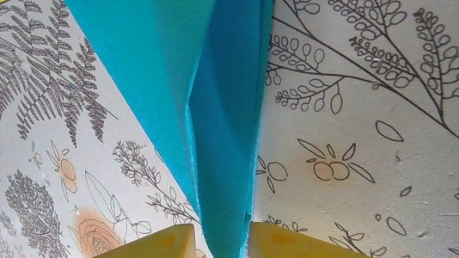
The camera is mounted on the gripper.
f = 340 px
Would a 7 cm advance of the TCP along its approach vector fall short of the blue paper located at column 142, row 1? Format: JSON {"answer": false}
